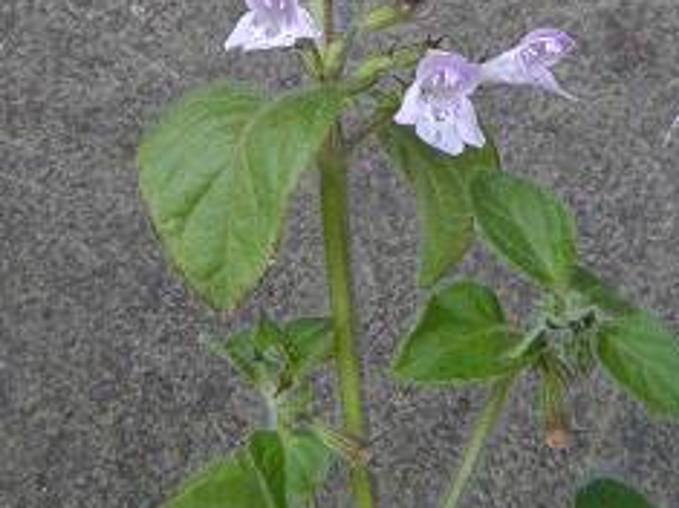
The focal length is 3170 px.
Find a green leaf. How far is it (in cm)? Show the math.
Location: (229, 180)
Edge pixels: (186, 278), (267, 99)
Size in the image = √((267 − 186)² + (278 − 99)²) = 196 px
Actual size ≈ 2.6 cm
Distance from the camera = focal length × actual size / size in the image = 3170 × 2.6 / 196 = 42.1 cm
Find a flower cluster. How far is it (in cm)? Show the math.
Location: (434, 70)
Edge pixels: (241, 18), (573, 99)
Size in the image = √((573 − 241)² + (99 − 18)²) = 342 px
Actual size ≈ 4.6 cm
Distance from the camera = focal length × actual size / size in the image = 3170 × 4.6 / 342 = 42.6 cm
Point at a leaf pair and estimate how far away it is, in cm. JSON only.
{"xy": [570, 287], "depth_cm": 42.8}
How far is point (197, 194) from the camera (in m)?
0.418
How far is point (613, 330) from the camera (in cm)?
42.3
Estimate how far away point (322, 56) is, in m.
0.440
